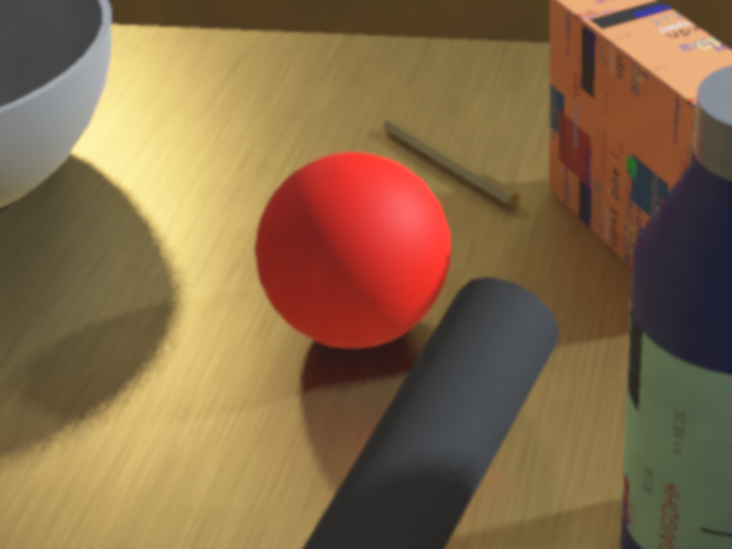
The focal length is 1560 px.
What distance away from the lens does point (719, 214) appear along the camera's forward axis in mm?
337

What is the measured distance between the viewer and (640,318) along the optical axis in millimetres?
360

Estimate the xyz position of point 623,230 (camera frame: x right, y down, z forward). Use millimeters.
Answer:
(83, -14, 513)

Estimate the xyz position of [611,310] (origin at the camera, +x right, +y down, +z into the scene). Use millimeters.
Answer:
(77, 11, 499)

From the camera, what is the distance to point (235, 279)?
526mm

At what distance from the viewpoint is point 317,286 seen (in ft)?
1.498

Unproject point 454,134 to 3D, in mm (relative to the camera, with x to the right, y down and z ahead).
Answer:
(33, -53, 593)

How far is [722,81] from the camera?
34.0cm

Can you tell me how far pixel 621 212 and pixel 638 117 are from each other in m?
0.040

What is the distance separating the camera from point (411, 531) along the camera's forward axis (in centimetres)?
27.1

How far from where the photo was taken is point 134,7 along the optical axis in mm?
1062

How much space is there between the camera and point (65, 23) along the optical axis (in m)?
0.605

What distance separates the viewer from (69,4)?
60.1cm
